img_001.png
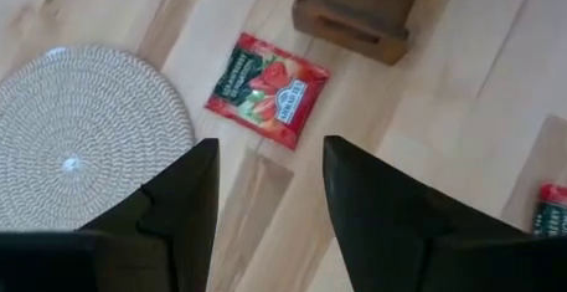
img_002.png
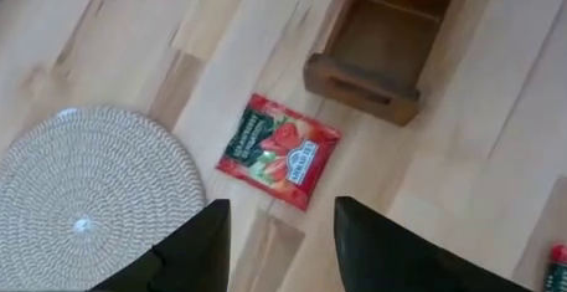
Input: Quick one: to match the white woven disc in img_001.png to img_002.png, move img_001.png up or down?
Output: down
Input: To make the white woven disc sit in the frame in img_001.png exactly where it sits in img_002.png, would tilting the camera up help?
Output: yes
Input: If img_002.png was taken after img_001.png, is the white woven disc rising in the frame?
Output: no
